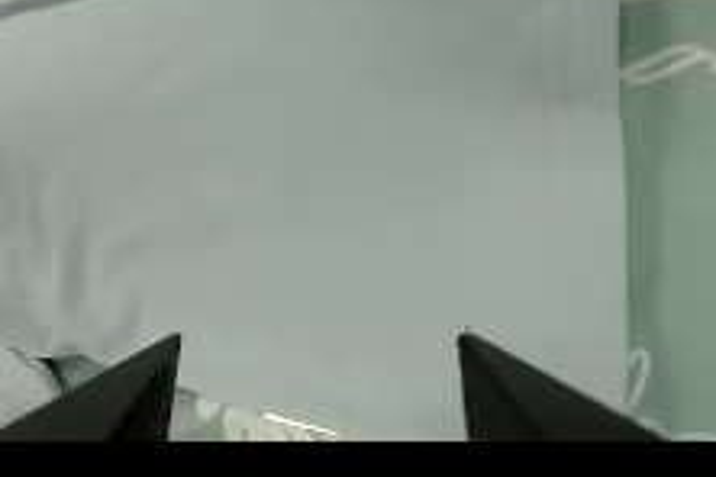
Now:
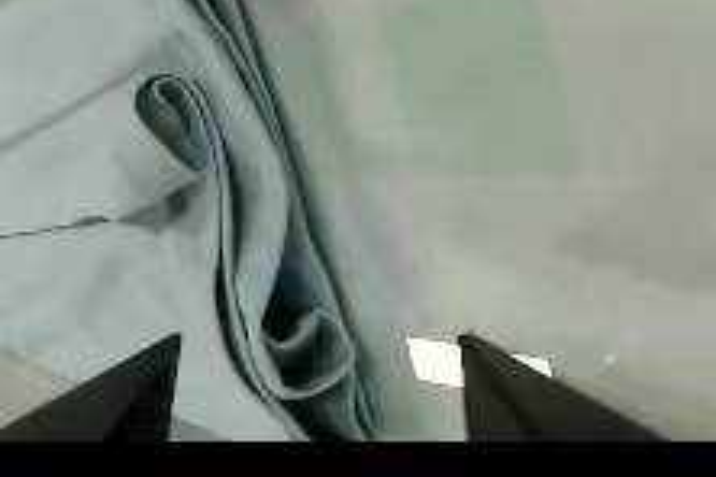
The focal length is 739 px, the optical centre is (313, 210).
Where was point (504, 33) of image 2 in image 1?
out of view
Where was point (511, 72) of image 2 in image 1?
out of view
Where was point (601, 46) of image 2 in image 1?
out of view
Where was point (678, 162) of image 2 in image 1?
out of view
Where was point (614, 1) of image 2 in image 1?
out of view
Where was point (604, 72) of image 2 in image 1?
out of view
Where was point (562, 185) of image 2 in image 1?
out of view
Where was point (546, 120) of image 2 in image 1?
out of view
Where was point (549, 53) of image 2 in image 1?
out of view
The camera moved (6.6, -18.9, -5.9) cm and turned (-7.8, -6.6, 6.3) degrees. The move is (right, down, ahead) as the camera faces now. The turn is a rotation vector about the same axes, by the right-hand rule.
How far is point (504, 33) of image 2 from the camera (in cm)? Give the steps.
In image 1: out of view, so can't triangulate
Estimated depth ≈ 15.2 cm
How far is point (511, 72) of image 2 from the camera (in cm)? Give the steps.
In image 1: out of view, so can't triangulate
Estimated depth ≈ 15.5 cm
